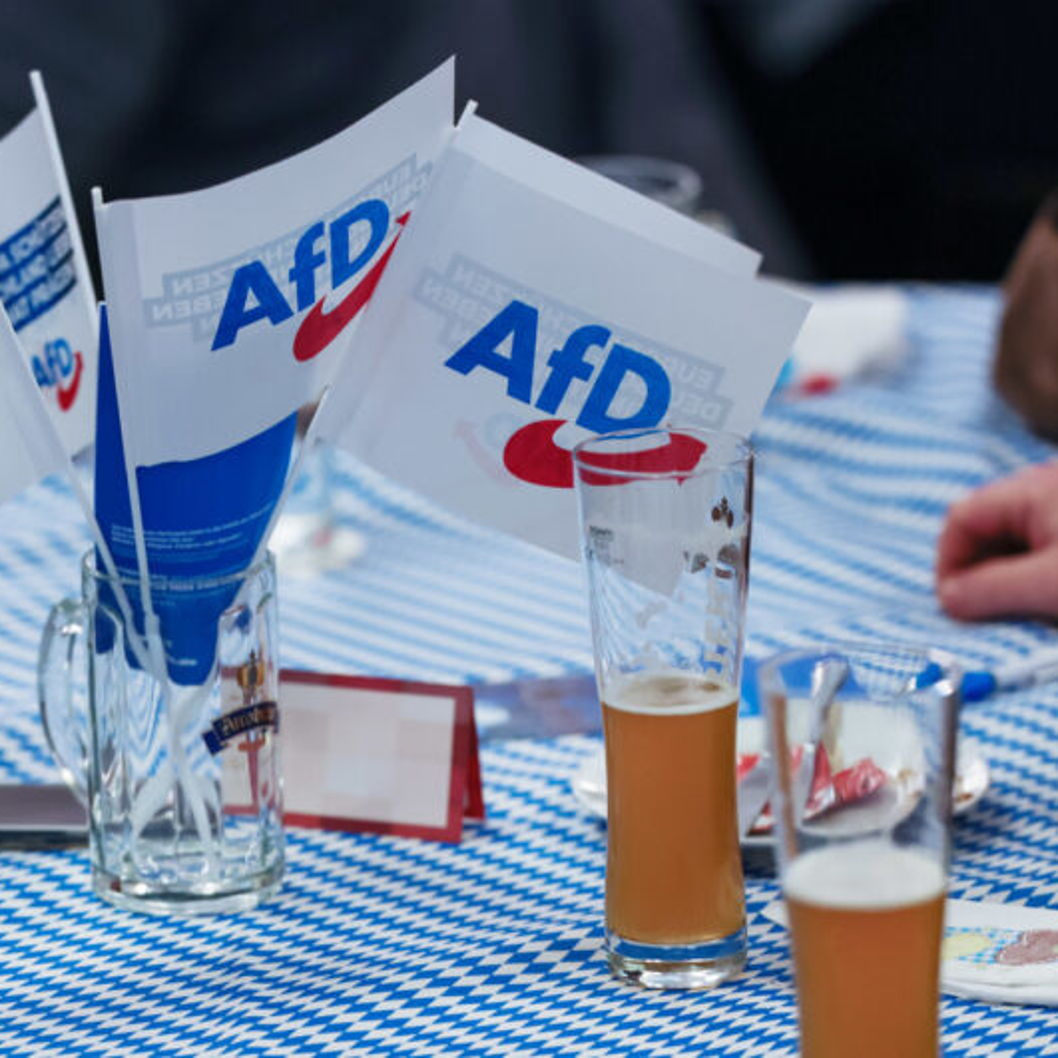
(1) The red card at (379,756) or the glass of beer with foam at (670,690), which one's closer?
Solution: the glass of beer with foam
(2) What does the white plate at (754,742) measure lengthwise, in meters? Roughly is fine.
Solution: about 0.19m
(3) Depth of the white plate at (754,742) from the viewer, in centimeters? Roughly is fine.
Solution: about 138cm
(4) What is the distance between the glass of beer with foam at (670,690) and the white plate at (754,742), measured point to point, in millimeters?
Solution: about 194mm
